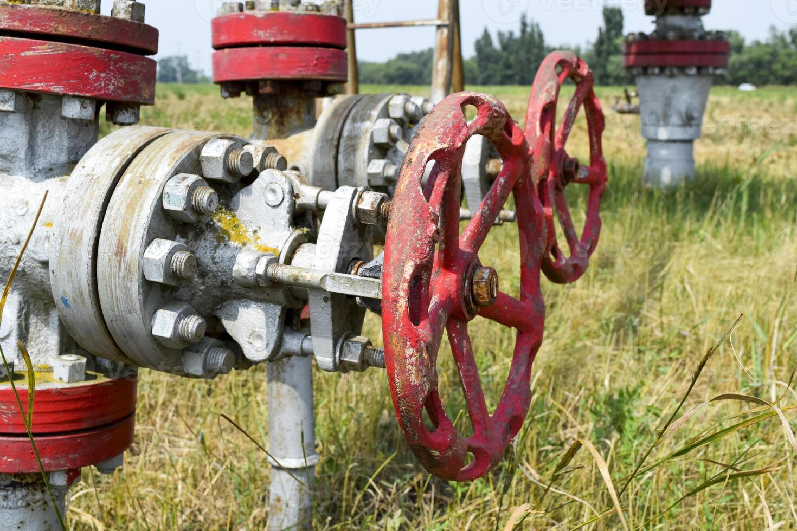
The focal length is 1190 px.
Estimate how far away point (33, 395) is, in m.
1.230
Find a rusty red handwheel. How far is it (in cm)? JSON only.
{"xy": [459, 286], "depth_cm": 114.3}
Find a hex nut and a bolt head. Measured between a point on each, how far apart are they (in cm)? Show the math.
Hex nut: at (189, 198), depth ≈ 116.0 cm
Bolt head: at (172, 325), depth ≈ 116.5 cm
Gap across the image ≈ 12.5 cm
Depth gap = 116.5 - 116.0 = 0.5 cm
Distance = √(gap across the image² + depth gap²) = √(12.5² + 0.5²) = 12.5 cm
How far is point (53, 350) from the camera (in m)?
1.272
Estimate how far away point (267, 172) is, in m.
1.234
